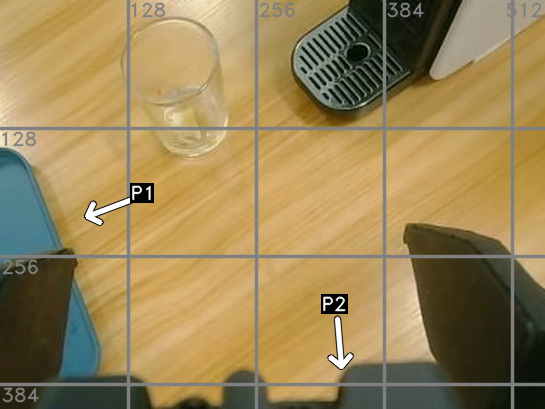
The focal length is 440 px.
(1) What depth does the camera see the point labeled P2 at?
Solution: Around 0.33 meters
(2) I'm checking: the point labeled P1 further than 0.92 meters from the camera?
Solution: No
